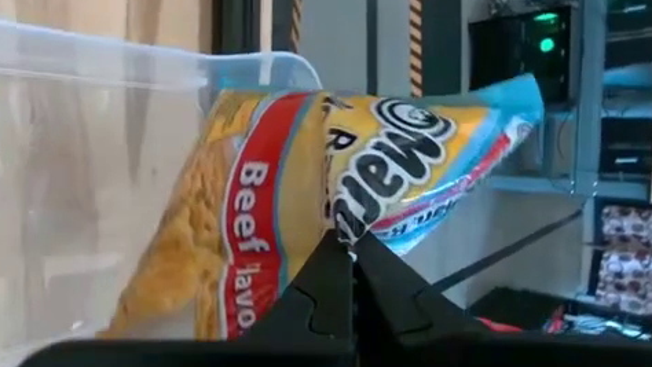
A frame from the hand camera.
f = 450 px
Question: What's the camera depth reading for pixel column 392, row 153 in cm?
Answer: 11 centimetres.

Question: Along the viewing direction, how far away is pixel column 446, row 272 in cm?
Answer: 252 centimetres.

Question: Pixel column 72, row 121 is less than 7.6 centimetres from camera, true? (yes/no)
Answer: No.

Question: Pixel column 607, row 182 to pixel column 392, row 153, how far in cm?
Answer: 286 centimetres.

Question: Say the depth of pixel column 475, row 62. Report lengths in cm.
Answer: 267 centimetres.

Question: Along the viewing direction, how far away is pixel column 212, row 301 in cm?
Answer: 12 centimetres.

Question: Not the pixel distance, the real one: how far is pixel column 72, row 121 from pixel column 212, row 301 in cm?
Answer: 11 centimetres.

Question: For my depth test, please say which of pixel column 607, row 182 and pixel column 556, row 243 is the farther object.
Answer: Pixel column 556, row 243.

